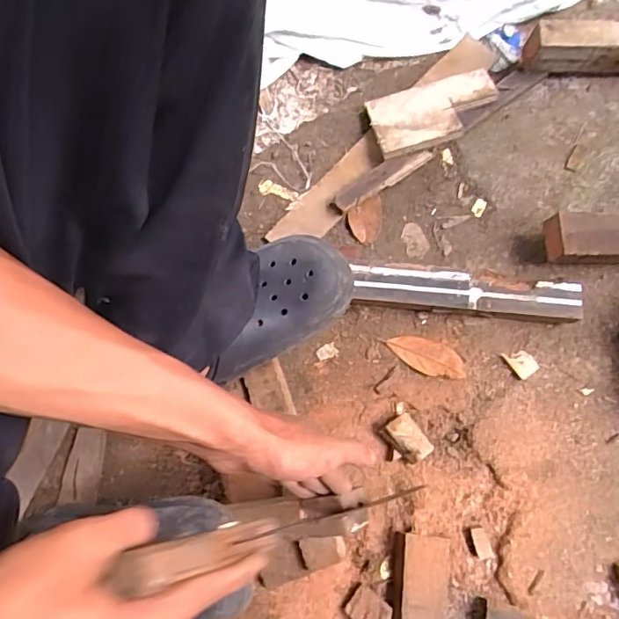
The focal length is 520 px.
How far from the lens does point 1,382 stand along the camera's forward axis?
0.866 ft

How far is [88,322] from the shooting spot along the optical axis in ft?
0.975

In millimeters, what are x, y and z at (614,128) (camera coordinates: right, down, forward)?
(441, -261, 755)

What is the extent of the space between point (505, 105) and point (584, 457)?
49.4cm

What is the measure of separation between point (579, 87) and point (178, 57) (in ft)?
2.398

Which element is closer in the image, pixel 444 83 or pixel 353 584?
pixel 353 584

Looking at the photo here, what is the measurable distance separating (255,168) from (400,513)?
19.87 inches

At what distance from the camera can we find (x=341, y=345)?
687 millimetres

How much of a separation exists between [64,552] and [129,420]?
0.097 metres

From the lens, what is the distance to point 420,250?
2.351ft

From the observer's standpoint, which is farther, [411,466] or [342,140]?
[342,140]

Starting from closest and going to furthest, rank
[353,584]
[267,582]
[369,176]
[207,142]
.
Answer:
[207,142] → [267,582] → [353,584] → [369,176]

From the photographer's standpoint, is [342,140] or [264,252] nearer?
[264,252]

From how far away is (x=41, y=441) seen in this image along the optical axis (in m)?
0.603

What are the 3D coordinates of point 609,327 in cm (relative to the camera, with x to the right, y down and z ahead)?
(39.0, 2.3, 67.8)

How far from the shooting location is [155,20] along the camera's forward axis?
8.70 inches

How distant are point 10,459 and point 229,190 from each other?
0.233m

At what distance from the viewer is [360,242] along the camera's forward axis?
71.9 centimetres

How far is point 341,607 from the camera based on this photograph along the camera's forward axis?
61.1cm

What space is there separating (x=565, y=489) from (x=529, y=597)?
131mm

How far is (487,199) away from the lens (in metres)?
0.729

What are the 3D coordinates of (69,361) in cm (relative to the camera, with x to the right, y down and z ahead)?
(-13.1, 2.9, 28.4)

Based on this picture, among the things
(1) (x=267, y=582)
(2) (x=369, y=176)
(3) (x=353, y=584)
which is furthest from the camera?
(2) (x=369, y=176)
